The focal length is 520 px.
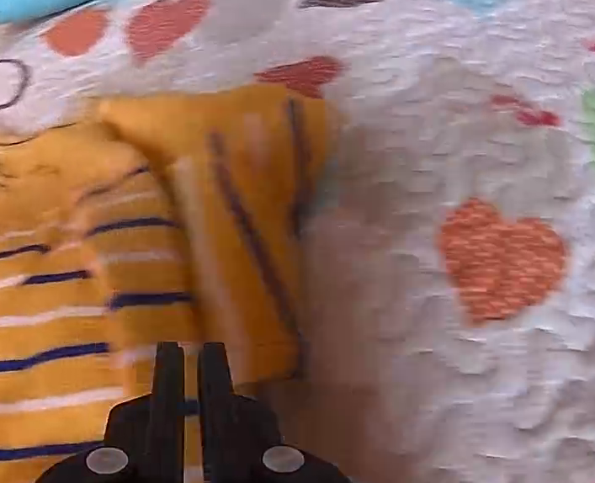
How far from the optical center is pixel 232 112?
0.274m

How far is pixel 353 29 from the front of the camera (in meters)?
0.331

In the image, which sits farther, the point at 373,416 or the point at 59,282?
the point at 59,282

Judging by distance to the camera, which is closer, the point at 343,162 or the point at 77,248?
the point at 77,248

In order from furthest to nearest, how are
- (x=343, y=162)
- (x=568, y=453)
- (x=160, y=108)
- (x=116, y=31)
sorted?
(x=116, y=31)
(x=160, y=108)
(x=343, y=162)
(x=568, y=453)

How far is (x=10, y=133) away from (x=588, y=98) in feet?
1.465

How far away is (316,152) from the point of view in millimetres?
253

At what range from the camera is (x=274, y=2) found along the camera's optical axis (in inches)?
15.01

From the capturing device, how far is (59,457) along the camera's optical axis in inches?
6.51

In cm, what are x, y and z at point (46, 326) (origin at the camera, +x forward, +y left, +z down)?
(19.9, 10.5, 3.7)

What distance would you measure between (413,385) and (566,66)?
0.638 ft

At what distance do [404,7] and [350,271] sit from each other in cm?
20.8

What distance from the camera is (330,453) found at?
17.4 centimetres

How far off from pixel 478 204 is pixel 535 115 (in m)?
0.064

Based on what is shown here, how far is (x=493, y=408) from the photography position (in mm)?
168

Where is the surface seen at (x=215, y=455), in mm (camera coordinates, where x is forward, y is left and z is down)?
(82, 13, 36)

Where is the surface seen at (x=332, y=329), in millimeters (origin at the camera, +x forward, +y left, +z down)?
(206, -15, 35)

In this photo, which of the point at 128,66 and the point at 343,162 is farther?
the point at 128,66

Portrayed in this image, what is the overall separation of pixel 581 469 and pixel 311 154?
0.605 ft

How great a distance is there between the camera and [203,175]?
244 millimetres

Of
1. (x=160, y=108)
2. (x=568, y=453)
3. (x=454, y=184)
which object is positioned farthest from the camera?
(x=160, y=108)

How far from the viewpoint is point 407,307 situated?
0.663 ft
